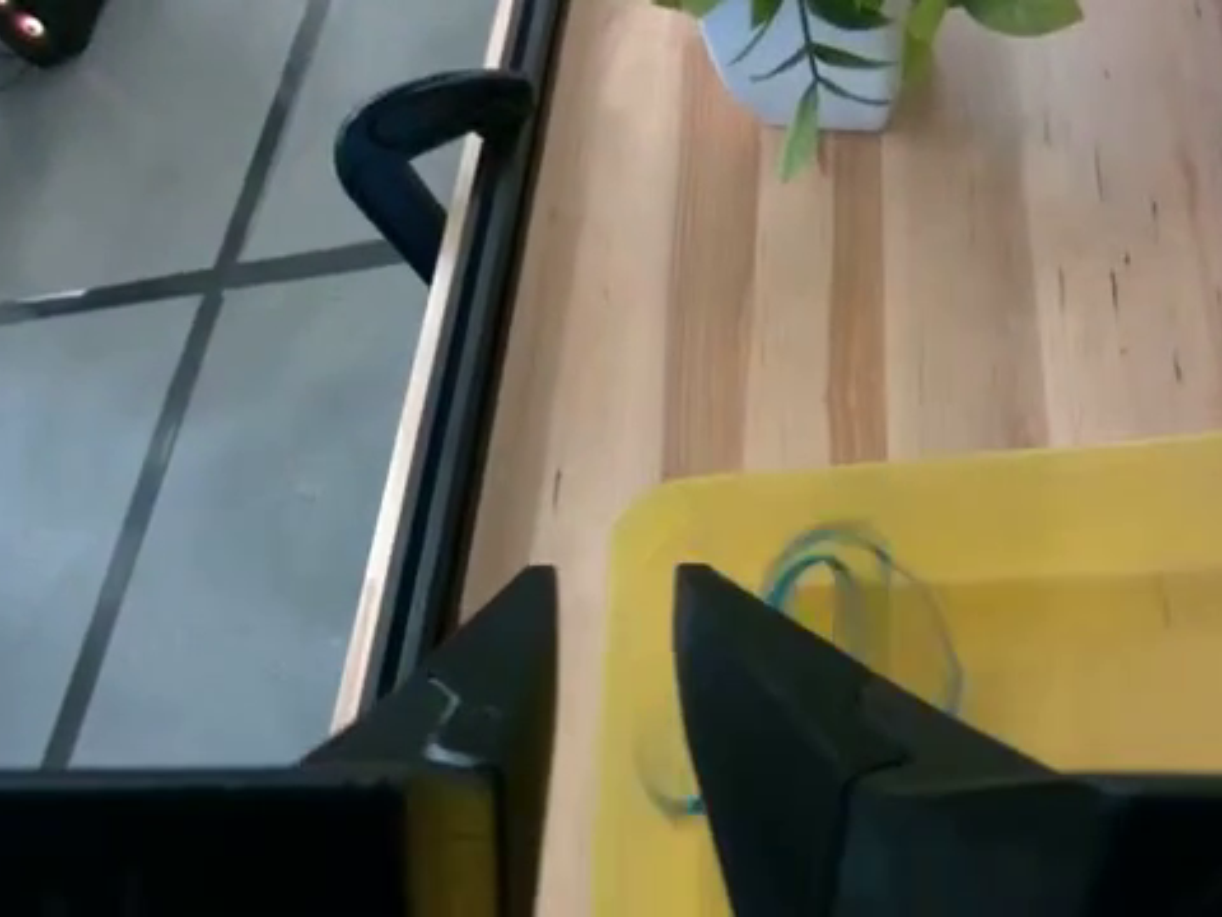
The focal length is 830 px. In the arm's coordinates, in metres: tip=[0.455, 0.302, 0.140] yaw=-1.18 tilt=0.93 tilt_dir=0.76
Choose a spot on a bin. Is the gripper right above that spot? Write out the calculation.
Bin: at (1162, 510)
Where the gripper would land: (826, 759)
Offset right in the image ≈ 0.091 m
Offset up in the image ≈ 0.048 m
Image right, in the arm's axes = (cos(yaw), sin(yaw)) = (cos(-1.18), sin(-1.18)) = (0.381, -0.925)
Image up, in the arm's axes = (-sin(yaw), cos(yaw)) = (0.925, 0.381)
Move = offset right · image right + offset up · image up = 0.091 · (0.381, -0.925) + 0.048 · (0.925, 0.381) = (0.079, -0.066) m
Target = tip + move = (0.455, 0.302) + (0.079, -0.066) = (0.534, 0.236) m
Distance to move = √(0.079² + (-0.066)²) = 0.103 m
Lined up (within 0.02 m)? 0.103 ≥ 0.02, so no
